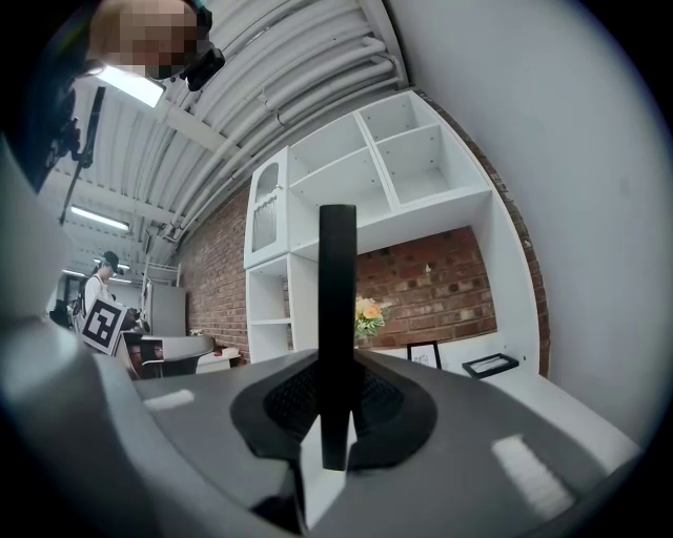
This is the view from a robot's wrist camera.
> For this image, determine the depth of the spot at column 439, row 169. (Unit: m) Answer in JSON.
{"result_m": 0.570}
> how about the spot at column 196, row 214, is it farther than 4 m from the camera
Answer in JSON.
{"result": false}
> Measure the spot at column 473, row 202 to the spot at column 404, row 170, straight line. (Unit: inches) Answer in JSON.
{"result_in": 14.2}
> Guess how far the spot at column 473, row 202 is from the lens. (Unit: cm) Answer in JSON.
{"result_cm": 35.7}
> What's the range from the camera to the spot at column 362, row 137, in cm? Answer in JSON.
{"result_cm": 67.9}
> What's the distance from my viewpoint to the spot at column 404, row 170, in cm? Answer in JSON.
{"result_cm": 60.5}
